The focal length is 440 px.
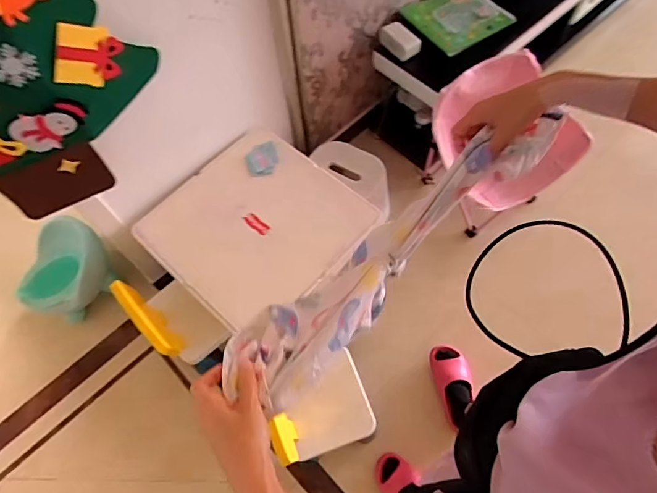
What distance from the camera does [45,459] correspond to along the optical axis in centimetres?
143.4

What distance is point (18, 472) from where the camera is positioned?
1.414 meters

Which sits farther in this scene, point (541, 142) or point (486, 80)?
point (486, 80)

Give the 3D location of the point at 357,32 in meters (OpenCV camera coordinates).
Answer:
(0.095, -0.695, 1.428)

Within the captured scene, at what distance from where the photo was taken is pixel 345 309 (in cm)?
51.1

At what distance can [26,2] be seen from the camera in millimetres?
717

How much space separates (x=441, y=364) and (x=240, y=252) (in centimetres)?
73.3

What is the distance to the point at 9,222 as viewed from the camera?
178.8cm

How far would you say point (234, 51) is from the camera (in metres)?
1.187

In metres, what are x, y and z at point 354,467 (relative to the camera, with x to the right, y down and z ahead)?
(0.079, 0.667, 1.327)

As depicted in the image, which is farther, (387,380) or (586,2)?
(586,2)

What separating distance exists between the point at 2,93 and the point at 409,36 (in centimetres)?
109.5

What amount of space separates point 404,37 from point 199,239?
88.8cm

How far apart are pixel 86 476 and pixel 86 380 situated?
0.305 metres

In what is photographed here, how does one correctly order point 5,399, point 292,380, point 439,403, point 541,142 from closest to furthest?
point 292,380, point 541,142, point 439,403, point 5,399

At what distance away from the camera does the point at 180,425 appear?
1.461 meters

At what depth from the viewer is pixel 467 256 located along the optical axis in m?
1.614

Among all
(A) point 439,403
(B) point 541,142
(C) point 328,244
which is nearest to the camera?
(B) point 541,142

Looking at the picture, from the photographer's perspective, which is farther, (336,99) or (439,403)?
(336,99)

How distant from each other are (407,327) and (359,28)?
1.016 metres

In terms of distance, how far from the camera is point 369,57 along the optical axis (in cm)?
157.2

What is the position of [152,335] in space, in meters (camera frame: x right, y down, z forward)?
(-0.464, 0.233, 1.157)

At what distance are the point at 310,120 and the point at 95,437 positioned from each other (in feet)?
4.329
